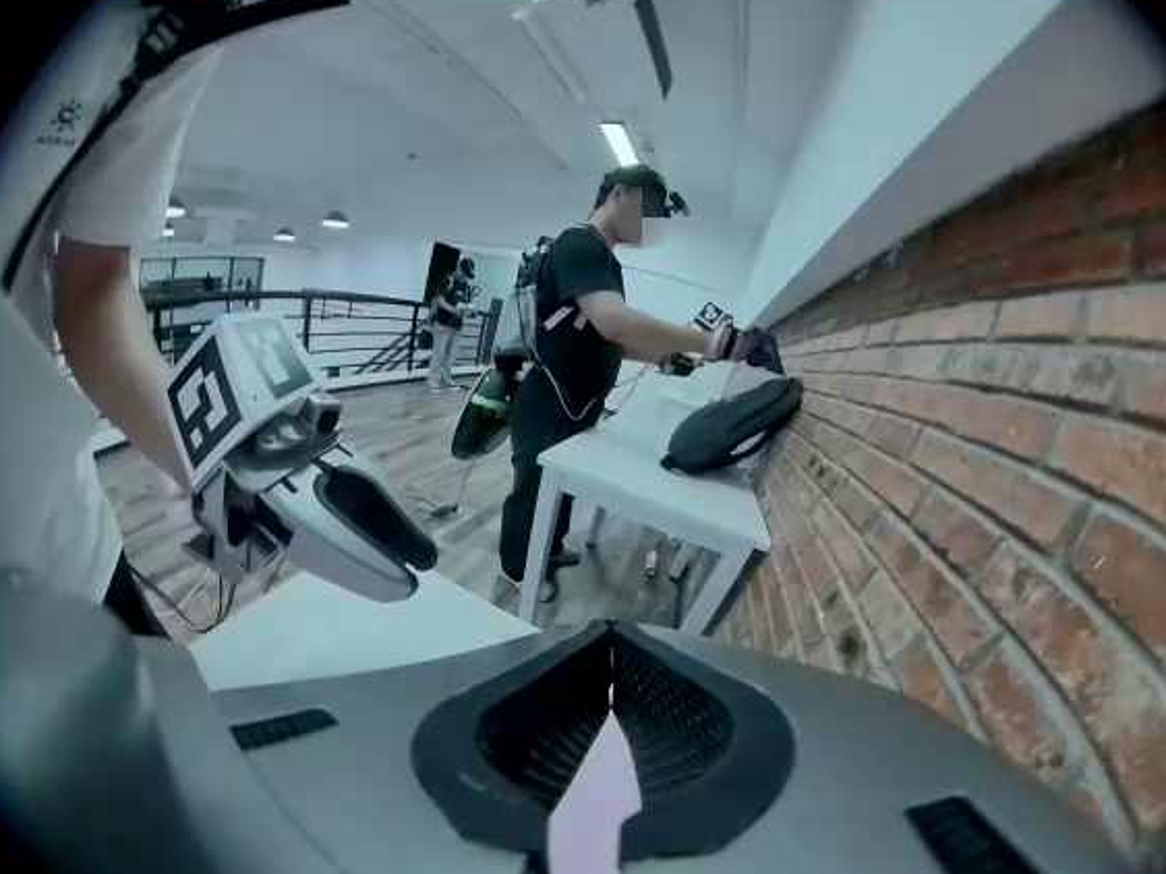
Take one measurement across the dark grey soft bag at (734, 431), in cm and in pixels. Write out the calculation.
Actual size ≈ 17.5 cm
Opposite edges: (721, 400), (744, 455)
Apparent size = √((744 - 721)² + (455 - 400)²) = 60 px
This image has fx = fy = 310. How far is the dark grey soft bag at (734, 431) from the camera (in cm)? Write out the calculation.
Depth = focal length × actual size / apparent size = 310 × 17.5 / 60 = 90.4 cm
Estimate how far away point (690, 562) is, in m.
1.513
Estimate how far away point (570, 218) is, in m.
3.408
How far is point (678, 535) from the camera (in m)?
0.715
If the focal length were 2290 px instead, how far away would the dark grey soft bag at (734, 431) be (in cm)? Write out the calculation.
Depth = focal length × actual size / apparent size = 2290 × 17.5 / 60 = 667.9 cm
